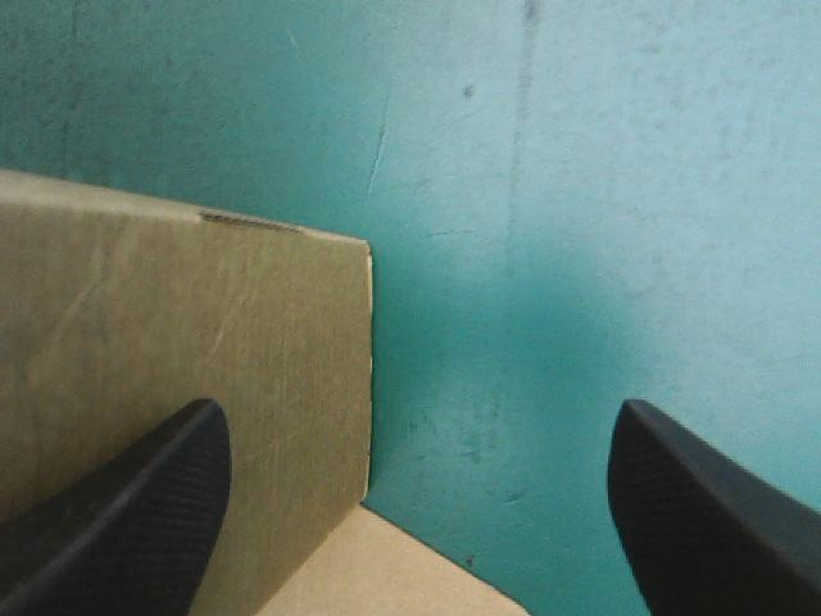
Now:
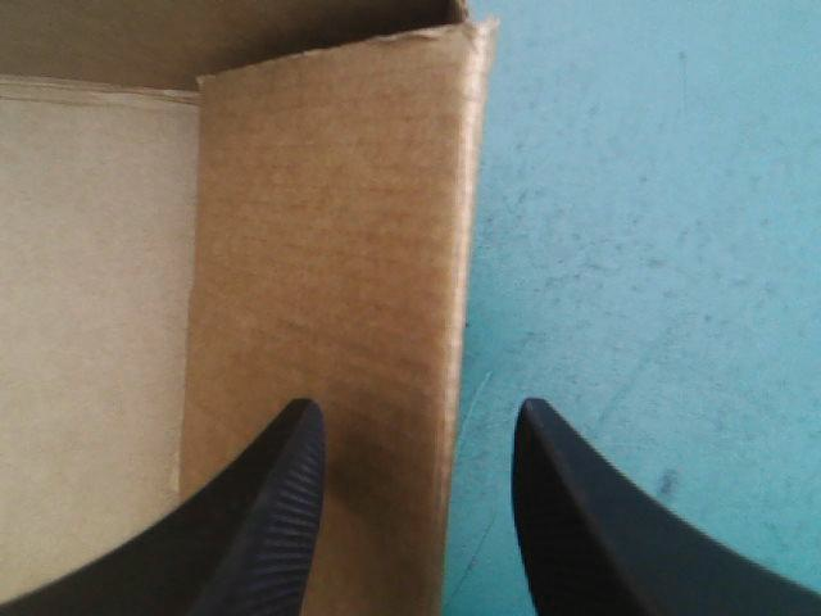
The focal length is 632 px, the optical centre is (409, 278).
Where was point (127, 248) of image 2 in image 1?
out of view
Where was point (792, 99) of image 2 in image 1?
out of view
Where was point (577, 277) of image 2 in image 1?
out of view
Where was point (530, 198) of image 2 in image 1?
out of view
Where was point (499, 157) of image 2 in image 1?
out of view
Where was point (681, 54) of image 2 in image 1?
out of view
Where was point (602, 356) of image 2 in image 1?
out of view
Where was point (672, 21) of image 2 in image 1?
out of view
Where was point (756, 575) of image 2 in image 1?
on the gripper
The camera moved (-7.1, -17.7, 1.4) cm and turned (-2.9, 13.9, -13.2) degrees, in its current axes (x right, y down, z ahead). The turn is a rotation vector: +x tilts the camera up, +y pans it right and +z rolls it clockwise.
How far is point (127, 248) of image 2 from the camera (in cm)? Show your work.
Same point in image 1: out of view, so can't triangulate
Estimated depth ≈ 21.3 cm
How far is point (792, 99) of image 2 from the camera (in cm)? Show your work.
Same point in image 1: out of view, so can't triangulate
Estimated depth ≈ 21.8 cm
